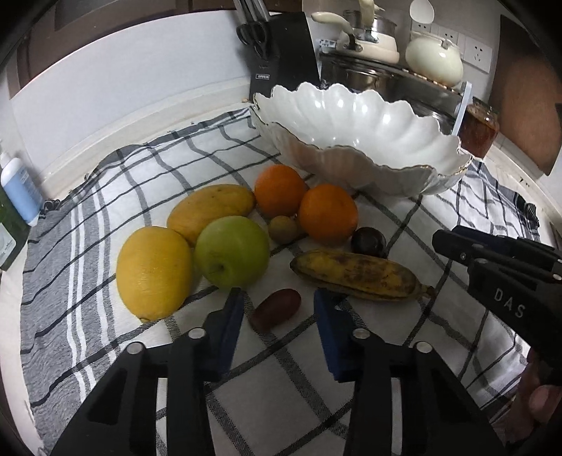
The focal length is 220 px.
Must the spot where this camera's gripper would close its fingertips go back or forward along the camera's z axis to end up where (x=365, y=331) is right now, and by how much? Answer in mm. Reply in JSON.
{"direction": "back", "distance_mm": 55}

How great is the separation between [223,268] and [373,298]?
9.7cm

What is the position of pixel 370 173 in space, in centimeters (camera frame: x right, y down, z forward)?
(7.1, -5.0, 15.2)

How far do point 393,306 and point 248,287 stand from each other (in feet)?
0.351

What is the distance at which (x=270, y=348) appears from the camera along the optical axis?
12.3cm

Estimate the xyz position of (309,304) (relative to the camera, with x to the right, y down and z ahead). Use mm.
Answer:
(21, 45, 141)

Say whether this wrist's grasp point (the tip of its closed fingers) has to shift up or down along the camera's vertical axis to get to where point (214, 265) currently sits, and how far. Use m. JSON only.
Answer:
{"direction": "up", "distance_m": 0.019}

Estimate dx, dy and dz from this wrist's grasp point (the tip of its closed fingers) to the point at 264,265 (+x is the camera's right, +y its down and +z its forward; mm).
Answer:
(-9, -18, 4)

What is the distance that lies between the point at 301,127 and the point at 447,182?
218mm

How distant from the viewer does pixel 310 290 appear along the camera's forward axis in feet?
0.485

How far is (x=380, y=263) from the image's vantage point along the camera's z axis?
0.131m

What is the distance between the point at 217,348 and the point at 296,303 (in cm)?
6.9

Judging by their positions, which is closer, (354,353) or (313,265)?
(354,353)

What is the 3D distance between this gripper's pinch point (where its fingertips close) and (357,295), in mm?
53

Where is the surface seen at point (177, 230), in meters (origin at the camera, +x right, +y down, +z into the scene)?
(-0.073, -0.006, 0.144)

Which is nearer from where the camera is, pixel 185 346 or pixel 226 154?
pixel 185 346

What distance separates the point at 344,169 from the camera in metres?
0.157

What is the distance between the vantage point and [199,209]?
15.1 cm

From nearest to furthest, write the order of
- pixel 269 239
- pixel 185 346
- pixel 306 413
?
pixel 185 346 < pixel 306 413 < pixel 269 239

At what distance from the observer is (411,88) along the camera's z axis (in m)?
0.425

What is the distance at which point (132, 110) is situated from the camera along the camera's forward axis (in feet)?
0.971

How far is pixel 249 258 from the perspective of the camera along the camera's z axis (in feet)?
0.415

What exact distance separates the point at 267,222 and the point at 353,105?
0.288 meters

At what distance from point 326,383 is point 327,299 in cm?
5.9

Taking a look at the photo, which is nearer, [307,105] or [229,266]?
[229,266]

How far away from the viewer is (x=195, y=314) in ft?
0.445

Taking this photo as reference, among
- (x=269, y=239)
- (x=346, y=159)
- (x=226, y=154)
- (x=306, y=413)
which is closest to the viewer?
(x=306, y=413)
